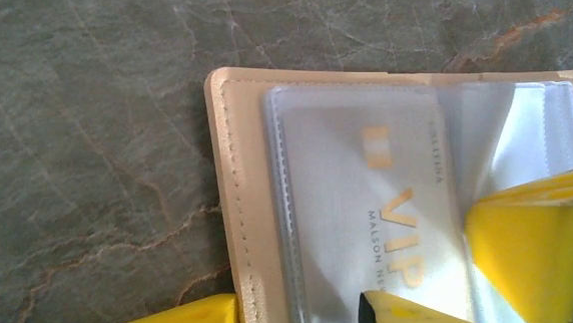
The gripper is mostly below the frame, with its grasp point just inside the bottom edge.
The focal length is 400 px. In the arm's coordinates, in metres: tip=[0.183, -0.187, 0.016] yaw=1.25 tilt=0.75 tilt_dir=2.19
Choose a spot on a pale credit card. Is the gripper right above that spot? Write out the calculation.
Pale credit card: at (366, 196)
Spot straight below the gripper: (295, 313)
Offset right in the image: about 0.019 m
Offset up in the image: about 0.027 m
Image right, in the arm's axes = (cos(yaw), sin(yaw)) = (cos(1.25), sin(1.25)) = (0.315, 0.949)
Image up, in the arm's axes = (-sin(yaw), cos(yaw)) = (-0.949, 0.315)
Move = offset right * image right + offset up * image up = 0.019 * (0.315, 0.949) + 0.027 * (-0.949, 0.315) = (-0.020, 0.027) m
Goal = tip + move = (0.183, -0.187) + (-0.020, 0.027) = (0.163, -0.160) m
Length of the move = sqrt((-0.020)^2 + 0.027^2) = 0.034 m
Lined up (within 0.02 m)? 0.034 >= 0.02, so no
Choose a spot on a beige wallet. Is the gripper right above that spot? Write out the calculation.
Beige wallet: at (236, 90)
Spot straight below the gripper: (295, 313)
Offset right in the image: about -0.015 m
Offset up in the image: about 0.052 m
Image right, in the arm's axes = (cos(yaw), sin(yaw)) = (cos(1.25), sin(1.25)) = (0.315, 0.949)
Image up, in the arm's axes = (-sin(yaw), cos(yaw)) = (-0.949, 0.315)
Move = offset right * image right + offset up * image up = -0.015 * (0.315, 0.949) + 0.052 * (-0.949, 0.315) = (-0.054, 0.002) m
Goal = tip + move = (0.183, -0.187) + (-0.054, 0.002) = (0.129, -0.185) m
Length of the move = sqrt((-0.054)^2 + 0.002^2) = 0.054 m
Lined up (within 0.02 m)? 0.054 >= 0.02, so no
